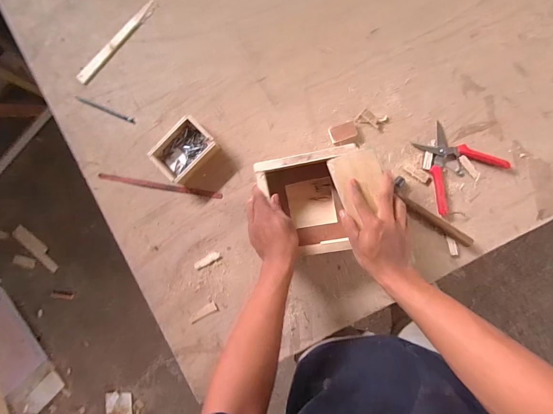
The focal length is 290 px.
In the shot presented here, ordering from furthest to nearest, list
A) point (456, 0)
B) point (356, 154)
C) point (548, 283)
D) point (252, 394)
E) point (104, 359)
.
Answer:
point (104, 359) → point (548, 283) → point (456, 0) → point (356, 154) → point (252, 394)

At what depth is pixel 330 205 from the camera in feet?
2.016

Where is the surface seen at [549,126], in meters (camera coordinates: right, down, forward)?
(0.535, -0.161, 0.603)

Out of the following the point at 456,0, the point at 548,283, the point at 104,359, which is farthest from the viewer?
the point at 104,359

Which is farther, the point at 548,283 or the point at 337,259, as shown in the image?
the point at 548,283

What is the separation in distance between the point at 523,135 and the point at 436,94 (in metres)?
0.181

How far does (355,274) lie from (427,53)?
49.8 centimetres

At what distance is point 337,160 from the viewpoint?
549 mm

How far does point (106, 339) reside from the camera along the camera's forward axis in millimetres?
1469

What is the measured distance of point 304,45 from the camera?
633 millimetres

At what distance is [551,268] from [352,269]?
1.139m

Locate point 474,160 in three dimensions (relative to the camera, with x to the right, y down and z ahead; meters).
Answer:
(0.395, -0.095, 0.606)

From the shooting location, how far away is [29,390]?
1445 millimetres

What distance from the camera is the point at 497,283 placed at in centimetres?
130.4

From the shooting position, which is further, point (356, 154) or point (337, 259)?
point (337, 259)

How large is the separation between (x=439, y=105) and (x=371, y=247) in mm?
359

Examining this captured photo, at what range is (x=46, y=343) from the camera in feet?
4.748

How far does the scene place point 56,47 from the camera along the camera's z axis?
2.119 feet

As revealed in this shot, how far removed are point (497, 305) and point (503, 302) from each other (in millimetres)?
27

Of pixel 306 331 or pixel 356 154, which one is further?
pixel 306 331

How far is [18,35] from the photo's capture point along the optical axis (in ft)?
2.076

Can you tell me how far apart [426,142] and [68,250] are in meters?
1.758

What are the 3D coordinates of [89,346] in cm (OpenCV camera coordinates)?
(-98.3, 73.3, 145.5)
